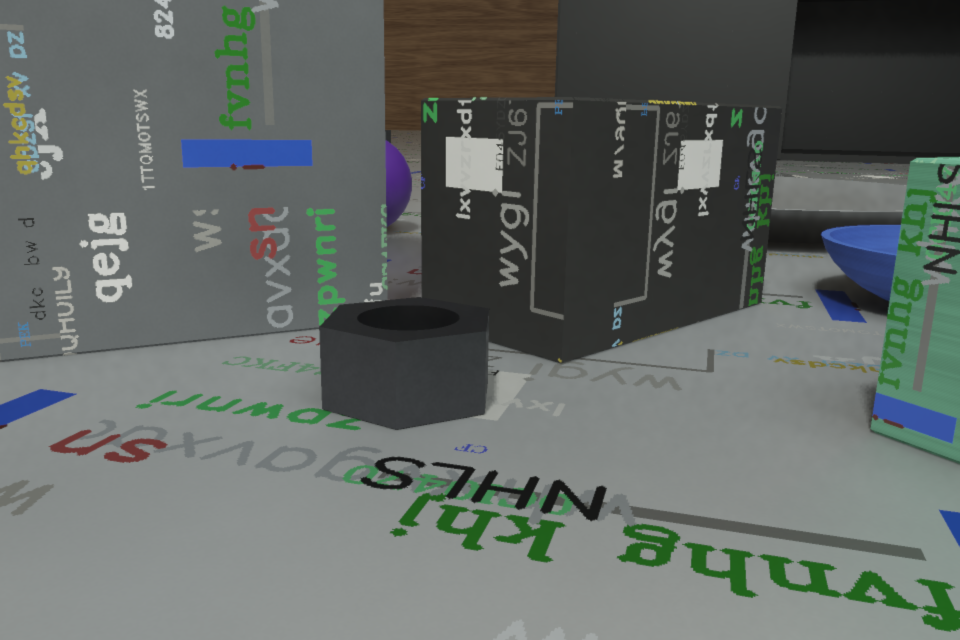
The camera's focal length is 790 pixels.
[request] Tell me if the point at (106, 279) is nearer to the camera than 0.1 m.
1) No 2) Yes
[reply] 1
[request] The point at (95, 114): more than 0.5 m from the lens or not?
1) Yes 2) No
[reply] 2
[request] Could you estimate how far the point at (389, 384) is from the camera?
1) 0.357 m 2) 0.174 m
[reply] 2
[request] Is the box seen at (594, 215) nearer to the camera than the point at (388, 11), or the other way round?
1) the point at (388, 11) 2) the box seen at (594, 215)
[reply] 2
[request] camera to the nut seen at (405, 362) distance pls
1) 0.320 m 2) 0.050 m 3) 0.093 m 4) 0.173 m
[reply] 4
[request] What's the distance from my viewpoint to the point at (871, 363)?
1) 0.637 m 2) 0.383 m 3) 0.230 m 4) 0.139 m
[reply] 3
[request] How much distance separates the camera from the point at (713, 225)?
1) 0.267 m 2) 0.090 m 3) 0.461 m 4) 0.155 m
[reply] 1
